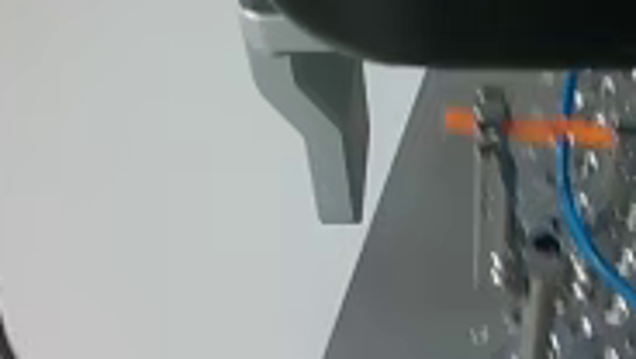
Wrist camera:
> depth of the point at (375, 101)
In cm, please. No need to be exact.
~43 cm
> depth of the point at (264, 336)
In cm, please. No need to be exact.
~37 cm
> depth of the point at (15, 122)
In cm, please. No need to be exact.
~44 cm
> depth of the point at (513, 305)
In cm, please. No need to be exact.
~36 cm
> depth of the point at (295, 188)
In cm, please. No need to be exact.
~41 cm
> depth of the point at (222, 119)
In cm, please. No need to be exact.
~43 cm
